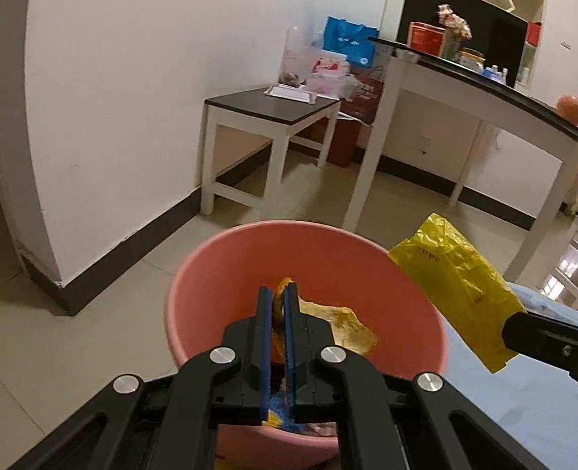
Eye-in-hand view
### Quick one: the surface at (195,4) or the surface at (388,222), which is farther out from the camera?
the surface at (388,222)

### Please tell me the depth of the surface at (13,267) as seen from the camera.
71 cm

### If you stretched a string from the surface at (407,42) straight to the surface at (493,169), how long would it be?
100 cm

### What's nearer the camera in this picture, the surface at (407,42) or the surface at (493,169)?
the surface at (407,42)

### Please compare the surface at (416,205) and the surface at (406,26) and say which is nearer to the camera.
the surface at (406,26)

